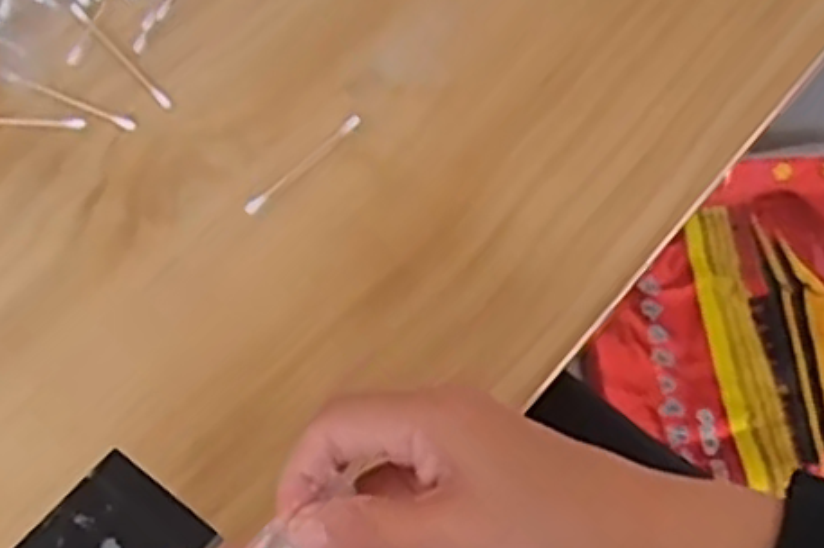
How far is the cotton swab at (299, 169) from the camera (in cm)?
49.3
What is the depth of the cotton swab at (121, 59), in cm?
50.4
